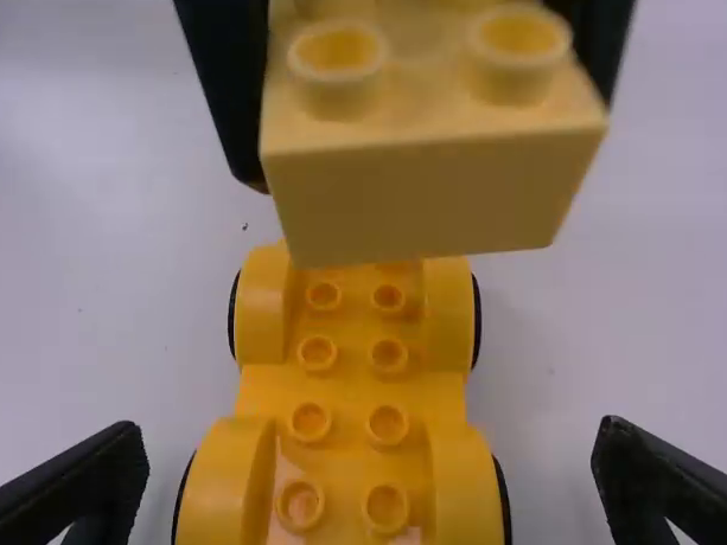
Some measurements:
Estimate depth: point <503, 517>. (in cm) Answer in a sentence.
It's roughly 7 centimeters from the lens.
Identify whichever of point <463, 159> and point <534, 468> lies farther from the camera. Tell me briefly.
Looks like point <534, 468>.
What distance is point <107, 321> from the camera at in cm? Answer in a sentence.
The depth is 14 centimeters.
